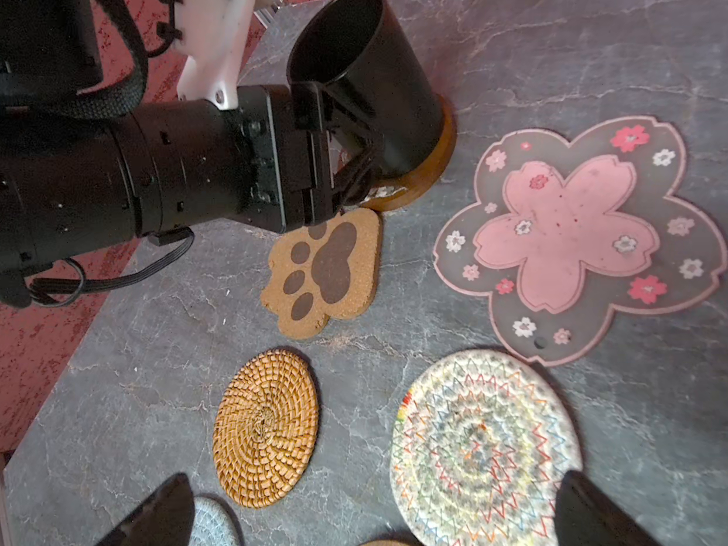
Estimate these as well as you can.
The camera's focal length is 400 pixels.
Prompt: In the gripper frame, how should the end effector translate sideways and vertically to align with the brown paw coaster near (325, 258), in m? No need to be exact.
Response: Left: 0.03 metres, down: 0.05 metres.

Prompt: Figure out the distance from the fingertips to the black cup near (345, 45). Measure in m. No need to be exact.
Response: 0.29 metres.

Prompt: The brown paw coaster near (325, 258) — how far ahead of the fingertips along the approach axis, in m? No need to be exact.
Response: 0.24 metres.

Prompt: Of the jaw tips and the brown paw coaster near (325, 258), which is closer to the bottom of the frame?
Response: The jaw tips.

